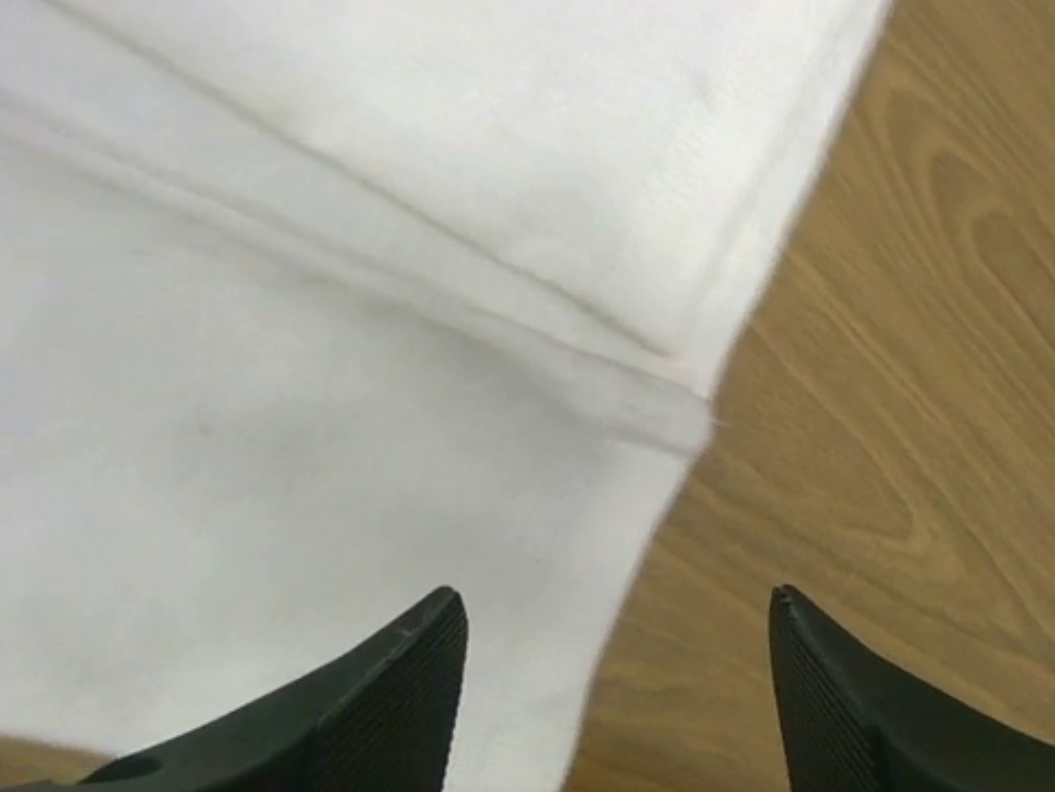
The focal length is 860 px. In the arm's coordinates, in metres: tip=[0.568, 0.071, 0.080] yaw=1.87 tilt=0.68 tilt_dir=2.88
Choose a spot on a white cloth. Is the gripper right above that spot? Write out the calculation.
White cloth: pixel (352, 280)
Going straight down, the gripper lands at: (522, 509)
Gap right in the image ≈ -0.033 m
Gap up in the image ≈ 0.053 m
Image right, in the arm's axes = (cos(yaw), sin(yaw)) = (cos(1.87), sin(1.87)) = (-0.295, 0.956)
Image up, in the arm's axes = (-sin(yaw), cos(yaw)) = (-0.956, -0.295)
Move = gap right × image right + gap up × image up = -0.033 × (-0.295, 0.956) + 0.053 × (-0.956, -0.295) = (-0.041, -0.047) m
New position = tip + move = (0.568, 0.071) + (-0.041, -0.047) = (0.527, 0.024) m
Length of the move = √((-0.041)² + (-0.047)²) = 0.062 m
Lined up (within 0.02 m)? 0.062 ≥ 0.02, so no
